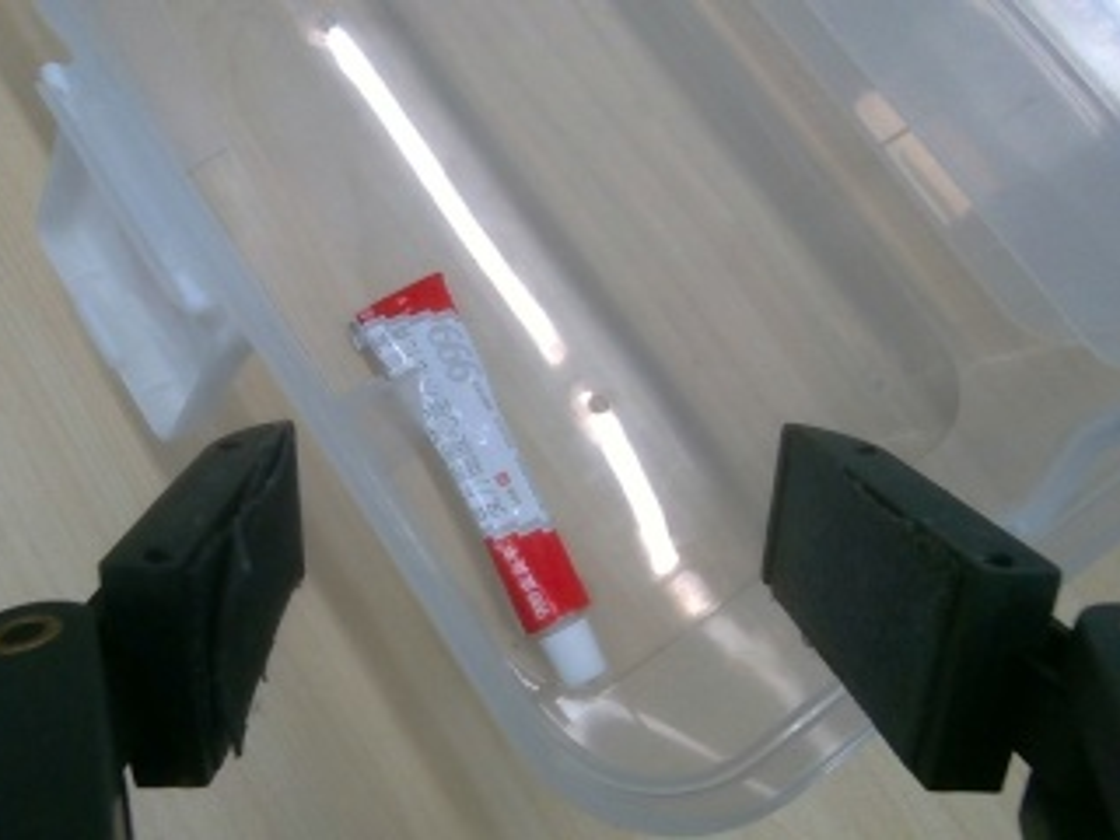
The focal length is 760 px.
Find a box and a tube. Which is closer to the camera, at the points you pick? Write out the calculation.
Box: at (768, 225), depth ≈ 25.3 cm
Tube: at (411, 334), depth ≈ 22.8 cm
Comparison: 22.8 < 25.3
Answer: tube
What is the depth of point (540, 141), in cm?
25.6
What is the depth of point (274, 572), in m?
0.088
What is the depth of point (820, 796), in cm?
22.1
